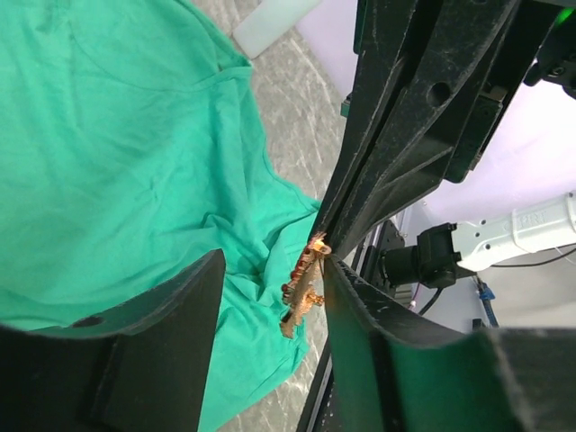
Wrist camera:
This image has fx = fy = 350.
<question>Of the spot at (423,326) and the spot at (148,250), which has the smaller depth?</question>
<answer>the spot at (423,326)</answer>
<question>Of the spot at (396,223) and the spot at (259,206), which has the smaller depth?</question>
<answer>the spot at (259,206)</answer>
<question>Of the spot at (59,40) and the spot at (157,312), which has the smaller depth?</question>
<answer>the spot at (157,312)</answer>
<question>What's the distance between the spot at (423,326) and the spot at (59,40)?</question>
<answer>374 millimeters</answer>
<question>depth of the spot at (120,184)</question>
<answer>320 millimeters</answer>
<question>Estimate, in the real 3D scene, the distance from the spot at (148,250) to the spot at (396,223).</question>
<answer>526 millimeters</answer>
